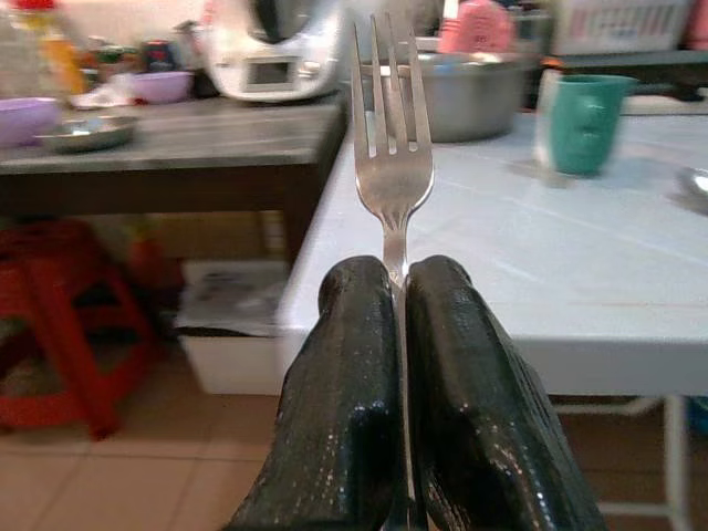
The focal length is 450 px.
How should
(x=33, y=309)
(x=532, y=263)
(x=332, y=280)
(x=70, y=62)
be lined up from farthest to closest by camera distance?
(x=70, y=62) > (x=33, y=309) > (x=532, y=263) > (x=332, y=280)

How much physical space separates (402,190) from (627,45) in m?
0.97

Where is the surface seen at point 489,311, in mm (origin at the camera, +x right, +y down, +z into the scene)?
(23, 9, 76)

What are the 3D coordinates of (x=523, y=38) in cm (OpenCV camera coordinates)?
(33.4, -43.1, 87.4)

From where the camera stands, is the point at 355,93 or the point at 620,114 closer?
the point at 355,93

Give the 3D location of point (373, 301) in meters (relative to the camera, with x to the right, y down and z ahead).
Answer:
(0.003, 0.007, 0.077)

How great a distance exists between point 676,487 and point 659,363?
804 millimetres

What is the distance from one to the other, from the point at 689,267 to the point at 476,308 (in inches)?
12.21

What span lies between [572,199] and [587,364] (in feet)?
0.72

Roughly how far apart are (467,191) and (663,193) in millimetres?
182

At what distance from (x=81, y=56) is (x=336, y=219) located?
1.09 m

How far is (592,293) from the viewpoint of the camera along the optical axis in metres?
0.28

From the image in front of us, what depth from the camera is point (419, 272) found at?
9.0cm

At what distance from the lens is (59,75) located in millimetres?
1097

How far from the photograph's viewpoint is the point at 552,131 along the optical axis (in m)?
0.46

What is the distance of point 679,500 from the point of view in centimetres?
82.2

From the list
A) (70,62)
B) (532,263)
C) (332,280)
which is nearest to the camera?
(332,280)

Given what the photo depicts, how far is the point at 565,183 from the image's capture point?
18.11 inches

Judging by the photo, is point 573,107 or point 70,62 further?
point 70,62

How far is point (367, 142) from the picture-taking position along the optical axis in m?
0.14

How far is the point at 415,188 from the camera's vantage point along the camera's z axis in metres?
0.13

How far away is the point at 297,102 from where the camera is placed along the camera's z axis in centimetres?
101.8

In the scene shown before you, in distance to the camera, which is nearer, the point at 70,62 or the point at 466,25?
the point at 466,25
